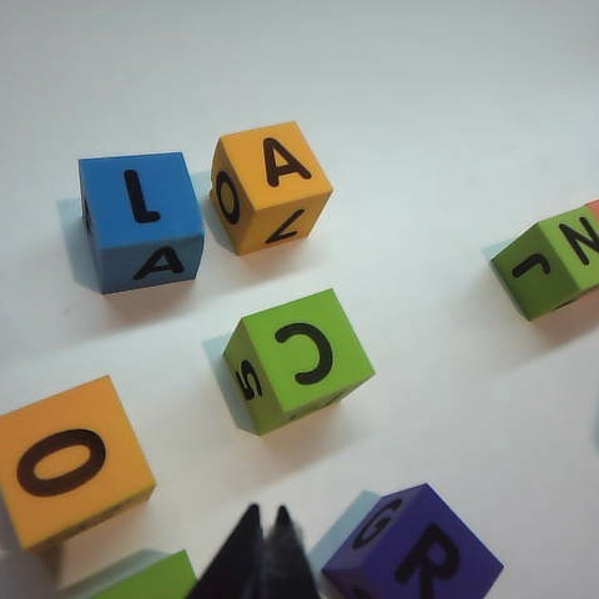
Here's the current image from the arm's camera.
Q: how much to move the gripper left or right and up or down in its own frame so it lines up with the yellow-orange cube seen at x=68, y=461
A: left by 0.089 metres, then down by 0.080 metres
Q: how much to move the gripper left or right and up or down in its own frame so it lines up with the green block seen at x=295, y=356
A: left by 0.005 metres, then down by 0.073 metres
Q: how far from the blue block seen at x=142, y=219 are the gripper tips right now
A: 0.208 metres
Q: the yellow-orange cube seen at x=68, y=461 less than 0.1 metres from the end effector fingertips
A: no
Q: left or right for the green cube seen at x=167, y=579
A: left
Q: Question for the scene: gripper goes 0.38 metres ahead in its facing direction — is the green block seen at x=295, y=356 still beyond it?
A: no
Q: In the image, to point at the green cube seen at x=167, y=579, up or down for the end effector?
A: down
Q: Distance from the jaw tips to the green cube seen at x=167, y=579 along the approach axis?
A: 0.070 metres
